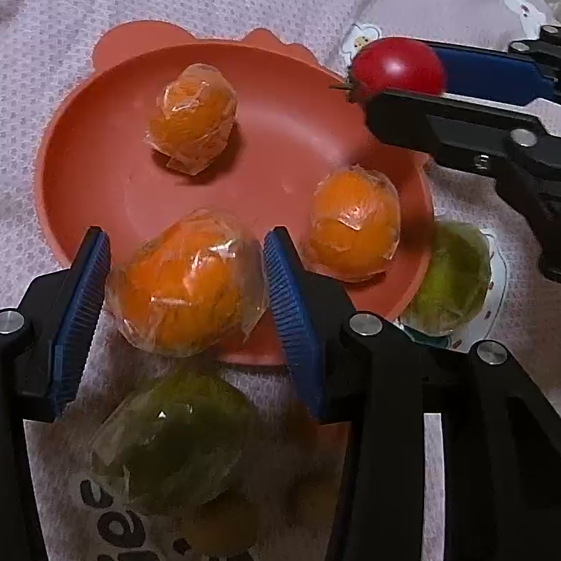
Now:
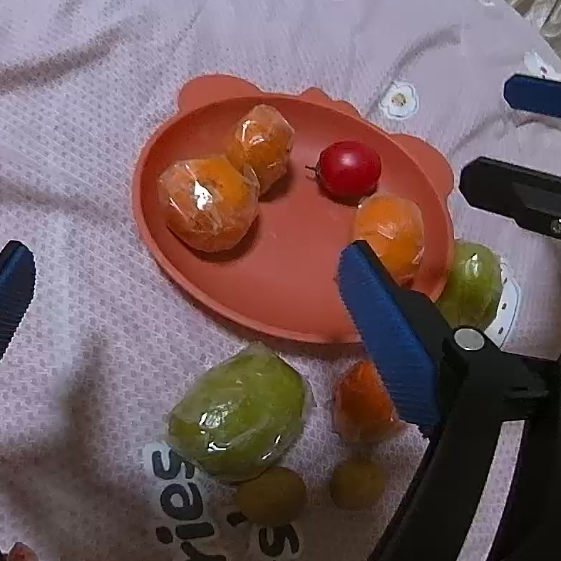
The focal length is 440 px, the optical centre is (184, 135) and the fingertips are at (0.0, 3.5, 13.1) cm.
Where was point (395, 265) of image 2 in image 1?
[361, 259]
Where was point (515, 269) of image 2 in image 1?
[506, 253]
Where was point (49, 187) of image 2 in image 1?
out of view
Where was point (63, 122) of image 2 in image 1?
out of view
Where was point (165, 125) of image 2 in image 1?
[77, 90]
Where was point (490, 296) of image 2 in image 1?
[476, 286]
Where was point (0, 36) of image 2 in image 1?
out of view
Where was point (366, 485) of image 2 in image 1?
[324, 502]
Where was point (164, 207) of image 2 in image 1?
[72, 194]
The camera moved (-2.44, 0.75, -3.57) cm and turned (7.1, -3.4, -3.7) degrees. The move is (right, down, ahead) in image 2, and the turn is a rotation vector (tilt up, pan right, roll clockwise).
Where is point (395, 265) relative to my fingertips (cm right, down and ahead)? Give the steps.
In image 1: (361, 259)
Lens distortion: too large to triangulate
Estimated depth ≈ 16.2 cm
Right of the camera ≈ 8.8 cm
Down from the camera ≈ 5.4 cm
Offset = (right, down, depth) − fingertips = (8.8, 5.4, 16.2) − (0.0, 3.5, 13.1) = (8.8, 1.9, 3.1) cm
Between the fingers? no
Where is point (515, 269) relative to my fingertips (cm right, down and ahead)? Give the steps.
In image 1: (506, 253)
Lens distortion: too large to triangulate
Estimated depth ≈ 19.8 cm
Right of the camera ≈ 19.7 cm
Down from the camera ≈ 8.0 cm
Offset = (right, down, depth) − fingertips = (19.7, 8.0, 19.8) − (0.0, 3.5, 13.1) = (19.7, 4.5, 6.7) cm
Between the fingers? no
